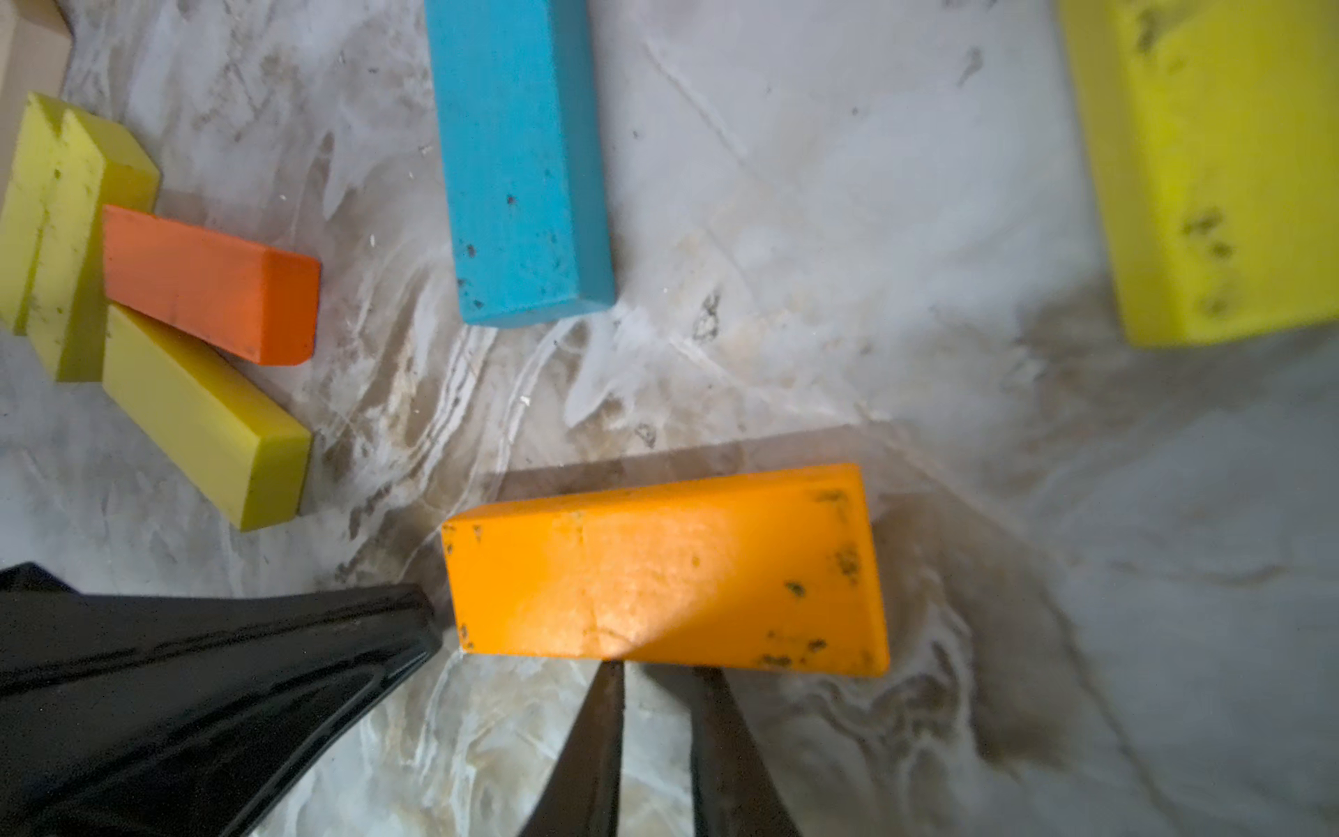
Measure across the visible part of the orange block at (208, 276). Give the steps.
Physical span ≈ 3.0 cm
Endpoints: (193, 334), (220, 233)
Span in the image = √((220 − 193)² + (334 − 233)²) = 105 px
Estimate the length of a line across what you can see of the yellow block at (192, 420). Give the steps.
Physical span ≈ 3.3 cm
Endpoints: (163, 449), (240, 374)
Span in the image = √((240 − 163)² + (449 − 374)²) = 107 px
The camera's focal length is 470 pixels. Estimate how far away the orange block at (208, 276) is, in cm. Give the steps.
Distance = focal length × physical span ÷ span in the image = 470 × 3.0 ÷ 105 = 13.4 cm
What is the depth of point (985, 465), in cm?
7.4
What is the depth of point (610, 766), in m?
0.070
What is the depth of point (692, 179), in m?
0.088
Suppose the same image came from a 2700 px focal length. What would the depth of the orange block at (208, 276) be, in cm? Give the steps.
Distance = focal length × physical span ÷ span in the image = 2700 × 3.0 ÷ 105 = 77.1 cm
